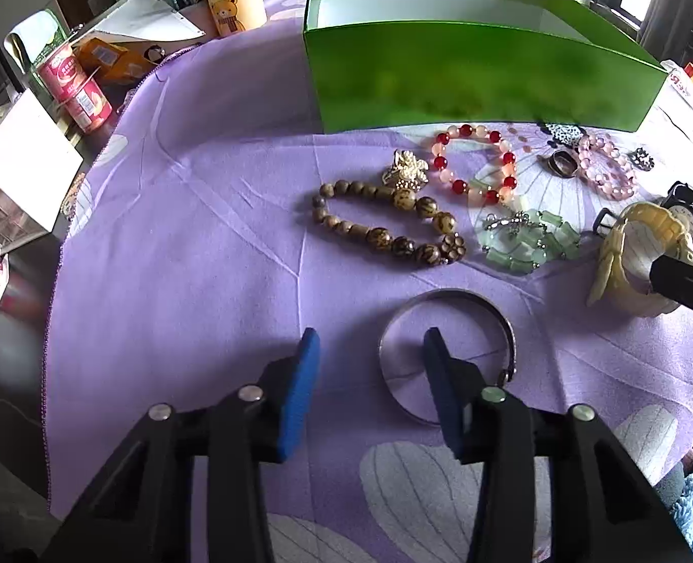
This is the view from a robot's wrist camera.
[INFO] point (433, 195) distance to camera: 15.5 cm
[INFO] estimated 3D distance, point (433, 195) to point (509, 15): 30.5 cm
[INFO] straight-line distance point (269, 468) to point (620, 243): 19.4 cm
